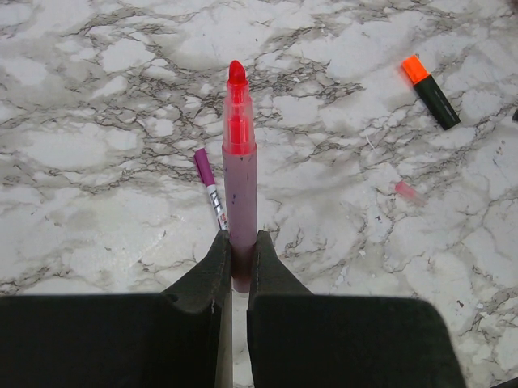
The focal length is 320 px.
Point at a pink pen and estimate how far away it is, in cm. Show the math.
Pixel: (239, 147)
Edges: (224, 176), (256, 176)
Size in pixels = 256 - 224 = 32 px
Actual size ≈ 1.0 cm
Distance from the camera = focal length · actual size / size in pixels = 320 · 1.0 / 32 = 10.0 cm
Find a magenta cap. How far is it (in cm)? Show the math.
Pixel: (200, 155)
Edges: (198, 150), (208, 185)
Size in pixels = √((208 - 198)² + (185 - 150)²) = 36 px
Actual size ≈ 4.0 cm
Distance from the camera = focal length · actual size / size in pixels = 320 · 4.0 / 36 = 35.6 cm
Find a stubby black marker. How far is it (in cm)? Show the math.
Pixel: (432, 96)
Edges: (407, 58), (452, 126)
Size in pixels = √((452 - 407)² + (126 - 58)²) = 82 px
Actual size ≈ 10.7 cm
Distance from the camera = focal length · actual size / size in pixels = 320 · 10.7 / 82 = 41.8 cm
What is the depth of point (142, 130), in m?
0.346
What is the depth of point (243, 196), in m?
0.105
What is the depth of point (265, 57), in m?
0.394
